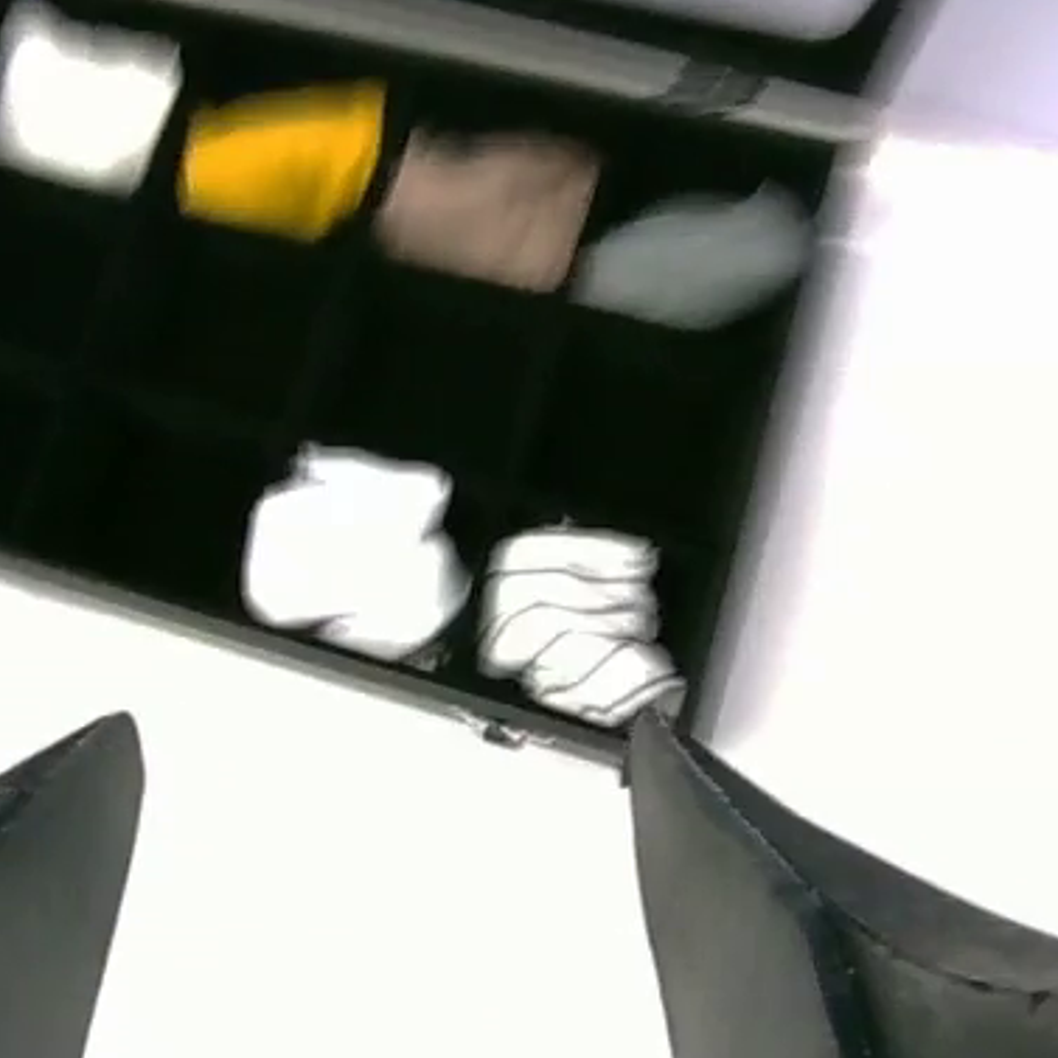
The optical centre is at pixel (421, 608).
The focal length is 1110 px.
(1) Where would the sock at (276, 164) be in the camera's coordinate system (x right, y down, z forward)? Give x, y, z in millimeters.
Solution: -60, -184, 454
